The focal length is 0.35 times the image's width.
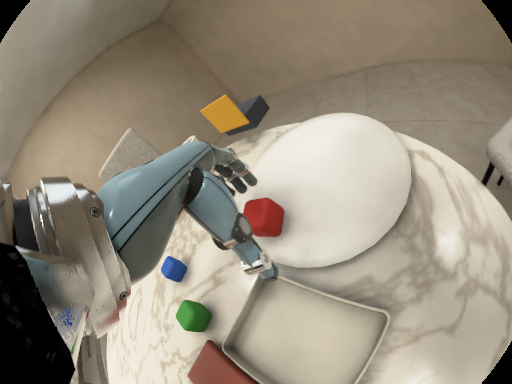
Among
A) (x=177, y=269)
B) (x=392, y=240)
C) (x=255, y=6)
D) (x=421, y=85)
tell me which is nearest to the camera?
(x=392, y=240)

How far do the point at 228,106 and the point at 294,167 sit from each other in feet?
0.747

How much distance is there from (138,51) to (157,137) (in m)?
1.628

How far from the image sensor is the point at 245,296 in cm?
20.7

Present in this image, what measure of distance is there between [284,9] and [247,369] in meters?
2.859

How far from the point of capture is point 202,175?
0.357 ft

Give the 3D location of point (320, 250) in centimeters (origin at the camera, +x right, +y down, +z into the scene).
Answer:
(6.6, 6.0, 16.9)

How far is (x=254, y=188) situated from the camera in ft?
0.953

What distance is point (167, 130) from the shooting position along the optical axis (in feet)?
8.019

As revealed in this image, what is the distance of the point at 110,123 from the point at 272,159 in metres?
2.718

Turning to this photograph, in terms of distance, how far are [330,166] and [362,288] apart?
15.3cm

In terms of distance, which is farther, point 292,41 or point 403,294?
point 292,41

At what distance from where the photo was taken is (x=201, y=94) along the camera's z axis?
109.44 inches

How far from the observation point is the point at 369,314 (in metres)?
0.112

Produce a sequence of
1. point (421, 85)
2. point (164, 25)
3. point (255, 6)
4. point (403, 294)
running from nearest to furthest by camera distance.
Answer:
point (403, 294) → point (421, 85) → point (255, 6) → point (164, 25)

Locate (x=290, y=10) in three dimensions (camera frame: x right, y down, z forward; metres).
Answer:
(0.438, -2.306, 1.393)

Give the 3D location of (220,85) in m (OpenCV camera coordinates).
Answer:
(-0.697, -2.091, 3.030)

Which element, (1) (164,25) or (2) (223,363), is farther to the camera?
(1) (164,25)

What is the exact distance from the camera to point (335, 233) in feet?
0.550

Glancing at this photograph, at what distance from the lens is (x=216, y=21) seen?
5.996ft

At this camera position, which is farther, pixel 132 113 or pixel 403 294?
pixel 132 113

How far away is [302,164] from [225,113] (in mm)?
251

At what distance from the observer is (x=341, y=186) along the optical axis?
0.630 ft
